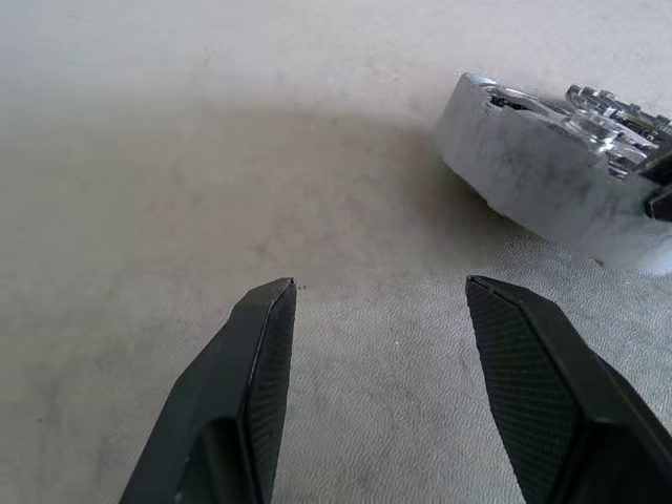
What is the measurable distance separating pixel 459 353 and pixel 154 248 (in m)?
0.096

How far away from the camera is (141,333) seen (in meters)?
0.109

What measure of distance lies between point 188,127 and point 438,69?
0.449ft

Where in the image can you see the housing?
[536, 169]

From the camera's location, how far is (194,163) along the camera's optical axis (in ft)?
0.490

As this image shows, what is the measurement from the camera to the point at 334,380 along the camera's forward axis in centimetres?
10.9

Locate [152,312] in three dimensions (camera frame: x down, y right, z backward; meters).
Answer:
(0.015, -0.050, -0.113)

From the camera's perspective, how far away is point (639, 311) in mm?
144

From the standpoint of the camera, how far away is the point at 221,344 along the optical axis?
0.240 ft

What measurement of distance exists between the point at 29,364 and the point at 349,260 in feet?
0.292

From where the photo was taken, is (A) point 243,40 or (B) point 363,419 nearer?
(B) point 363,419

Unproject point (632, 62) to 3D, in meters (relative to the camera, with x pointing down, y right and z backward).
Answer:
(-0.129, 0.197, -0.272)

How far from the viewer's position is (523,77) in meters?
0.235

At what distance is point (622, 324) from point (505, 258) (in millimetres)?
44

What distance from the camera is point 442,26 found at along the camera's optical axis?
25.4cm

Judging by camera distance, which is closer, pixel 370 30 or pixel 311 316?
pixel 311 316

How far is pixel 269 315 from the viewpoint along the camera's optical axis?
3.39 inches
